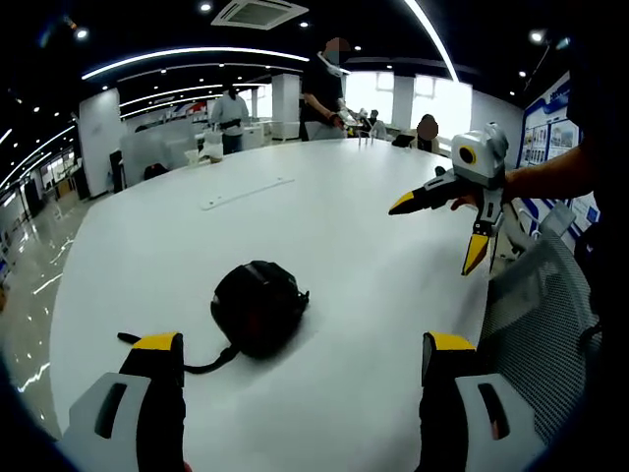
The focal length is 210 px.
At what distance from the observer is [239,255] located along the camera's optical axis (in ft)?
1.076

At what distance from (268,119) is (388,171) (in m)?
6.281

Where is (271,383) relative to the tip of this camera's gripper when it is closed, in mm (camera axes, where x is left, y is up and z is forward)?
(41, -84, 52)

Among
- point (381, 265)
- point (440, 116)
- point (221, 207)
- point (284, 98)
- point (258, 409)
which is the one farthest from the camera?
point (284, 98)

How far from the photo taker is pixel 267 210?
46.2 centimetres

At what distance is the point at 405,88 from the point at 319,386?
6.405 metres

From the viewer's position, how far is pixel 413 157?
117.1 cm

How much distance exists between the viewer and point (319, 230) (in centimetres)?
39.7

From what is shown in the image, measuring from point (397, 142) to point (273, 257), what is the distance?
5.595ft

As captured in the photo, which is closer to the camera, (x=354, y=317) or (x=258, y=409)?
(x=258, y=409)

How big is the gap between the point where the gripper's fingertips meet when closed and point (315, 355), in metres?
0.104

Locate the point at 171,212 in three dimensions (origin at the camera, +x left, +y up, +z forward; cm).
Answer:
(36.4, 7.0, 45.7)

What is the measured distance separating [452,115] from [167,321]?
5.986 m

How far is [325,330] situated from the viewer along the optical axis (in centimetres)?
22.2

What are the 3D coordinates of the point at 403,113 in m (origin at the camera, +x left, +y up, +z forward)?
(-2.598, 3.499, 4.576)

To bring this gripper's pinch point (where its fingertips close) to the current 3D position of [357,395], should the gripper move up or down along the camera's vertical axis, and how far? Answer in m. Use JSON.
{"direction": "down", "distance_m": 0.094}

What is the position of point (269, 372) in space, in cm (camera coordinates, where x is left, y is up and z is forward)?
(4.1, -13.5, 17.8)

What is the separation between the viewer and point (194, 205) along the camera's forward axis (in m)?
0.491

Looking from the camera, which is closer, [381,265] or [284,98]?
[381,265]

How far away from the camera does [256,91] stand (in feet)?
17.857

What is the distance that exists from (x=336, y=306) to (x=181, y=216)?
0.416 metres

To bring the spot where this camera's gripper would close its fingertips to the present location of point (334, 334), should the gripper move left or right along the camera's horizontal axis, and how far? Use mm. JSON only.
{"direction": "right", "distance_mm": 25}

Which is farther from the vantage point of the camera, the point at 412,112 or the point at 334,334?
the point at 412,112

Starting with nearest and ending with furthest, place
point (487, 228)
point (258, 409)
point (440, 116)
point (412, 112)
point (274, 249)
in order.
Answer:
point (258, 409)
point (487, 228)
point (274, 249)
point (440, 116)
point (412, 112)

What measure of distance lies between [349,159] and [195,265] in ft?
2.784

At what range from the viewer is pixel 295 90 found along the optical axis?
5353 millimetres

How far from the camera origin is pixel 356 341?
21.0 cm
